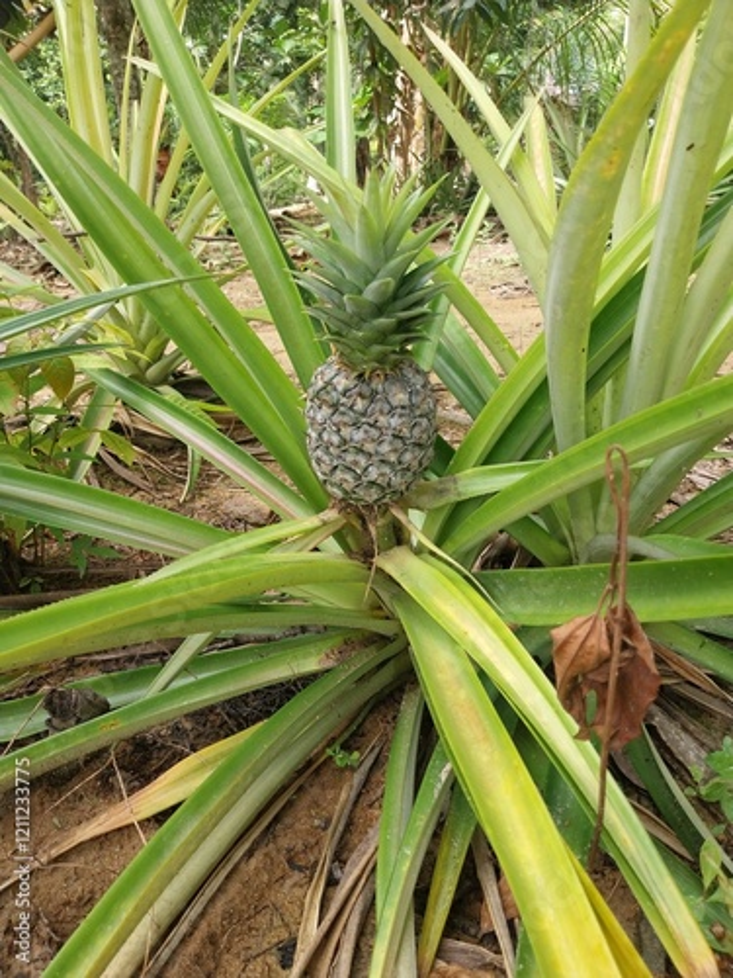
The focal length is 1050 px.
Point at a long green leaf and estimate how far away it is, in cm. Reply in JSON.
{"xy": [206, 443], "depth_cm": 101.4}
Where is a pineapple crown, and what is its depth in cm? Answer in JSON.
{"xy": [372, 270], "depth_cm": 83.1}
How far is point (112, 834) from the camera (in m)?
0.91
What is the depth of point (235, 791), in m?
0.85
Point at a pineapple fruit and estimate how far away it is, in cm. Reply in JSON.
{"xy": [370, 343], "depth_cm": 82.5}
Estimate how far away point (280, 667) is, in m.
0.92
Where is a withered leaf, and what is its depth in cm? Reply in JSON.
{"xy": [595, 673], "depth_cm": 61.8}
